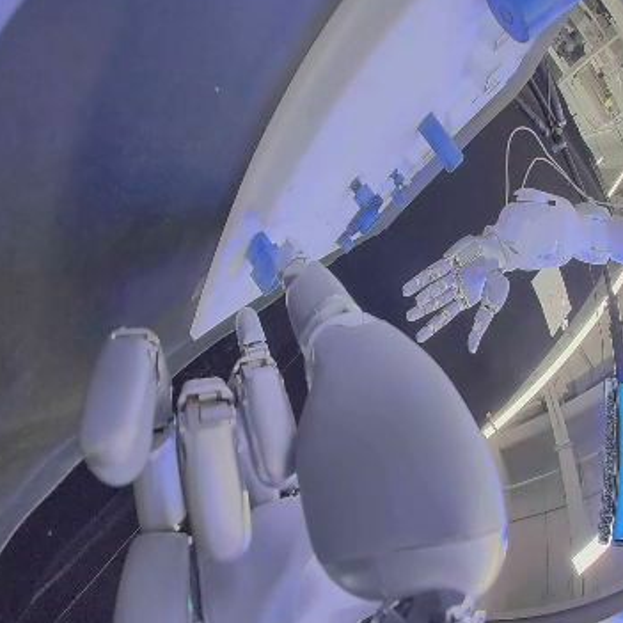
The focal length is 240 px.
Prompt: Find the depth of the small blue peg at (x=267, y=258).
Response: 135mm

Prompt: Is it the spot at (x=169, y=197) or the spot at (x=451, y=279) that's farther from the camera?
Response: the spot at (x=451, y=279)

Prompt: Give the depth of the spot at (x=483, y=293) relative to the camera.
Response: 304mm

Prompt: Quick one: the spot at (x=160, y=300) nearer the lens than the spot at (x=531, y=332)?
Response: yes

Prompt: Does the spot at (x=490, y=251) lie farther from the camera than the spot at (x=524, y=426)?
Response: no

